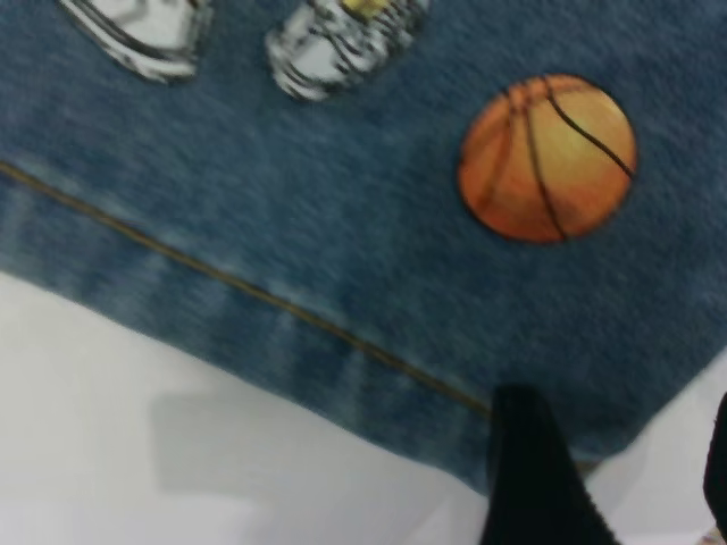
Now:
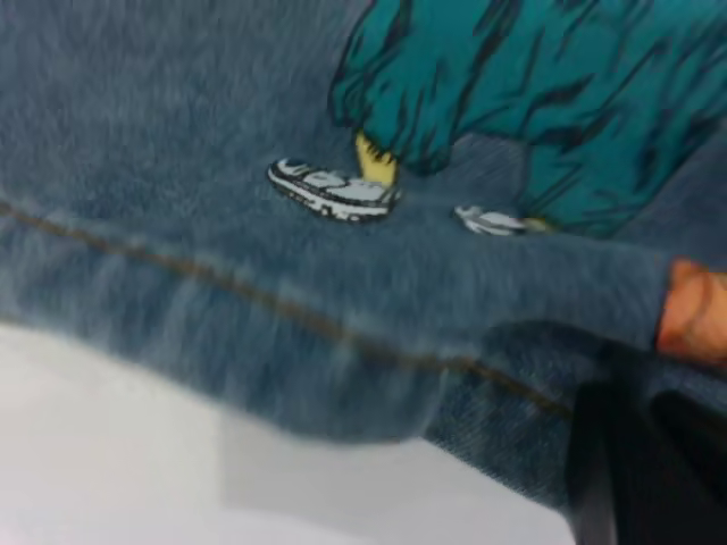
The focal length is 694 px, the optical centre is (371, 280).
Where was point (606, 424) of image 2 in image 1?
on the gripper
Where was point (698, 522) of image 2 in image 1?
on the gripper
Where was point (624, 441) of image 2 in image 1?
on the gripper
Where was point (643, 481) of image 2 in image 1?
on the gripper
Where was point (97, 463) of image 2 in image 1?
out of view
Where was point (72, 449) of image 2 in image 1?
out of view
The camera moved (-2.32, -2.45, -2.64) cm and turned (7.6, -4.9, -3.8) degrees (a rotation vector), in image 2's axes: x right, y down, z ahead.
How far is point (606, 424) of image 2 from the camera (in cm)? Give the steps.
Match in image 1: it moves with the camera, so can't triangulate
Depth by eye: about 10.7 cm
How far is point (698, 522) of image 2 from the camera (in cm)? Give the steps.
Match in image 1: it moves with the camera, so can't triangulate
Depth by eye: about 8.4 cm
